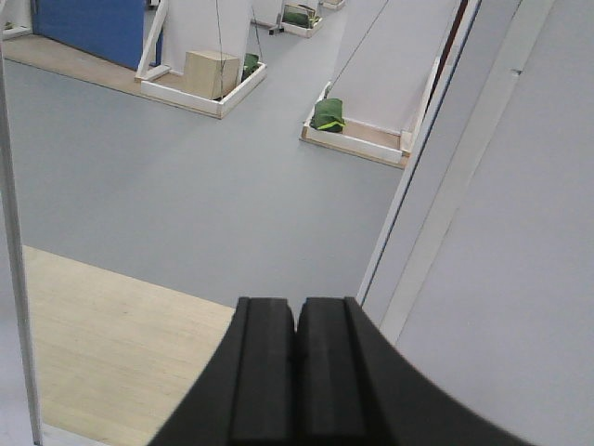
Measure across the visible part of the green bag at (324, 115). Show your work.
Real span ≈ 17.2 cm
Endpoints: (314, 115), (342, 115)
Apparent span = 342 − 314 = 28 px
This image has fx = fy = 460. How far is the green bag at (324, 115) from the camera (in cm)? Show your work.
Distance from the camera = focal length × real span ÷ apparent span = 460 × 17.2 ÷ 28 = 282.6 cm
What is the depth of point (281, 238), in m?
1.870
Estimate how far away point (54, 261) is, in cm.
147.8
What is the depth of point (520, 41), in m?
0.432
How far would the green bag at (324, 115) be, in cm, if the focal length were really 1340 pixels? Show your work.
Distance from the camera = focal length × real span ÷ apparent span = 1340 × 17.2 ÷ 28 = 823.1 cm
